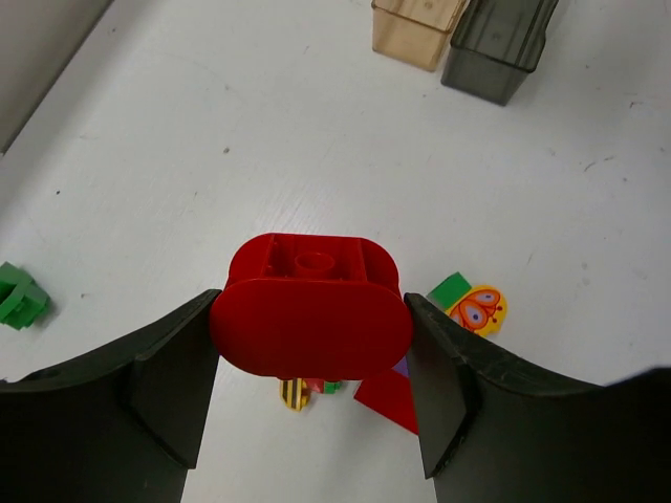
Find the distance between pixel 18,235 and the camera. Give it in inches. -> 16.8 in
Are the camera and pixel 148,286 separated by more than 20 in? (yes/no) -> no
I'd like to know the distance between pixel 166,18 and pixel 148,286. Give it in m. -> 0.309 m
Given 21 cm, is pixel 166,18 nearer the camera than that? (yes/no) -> no
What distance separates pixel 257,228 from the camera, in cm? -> 41.8 cm
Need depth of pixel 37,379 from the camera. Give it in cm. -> 7.3 cm
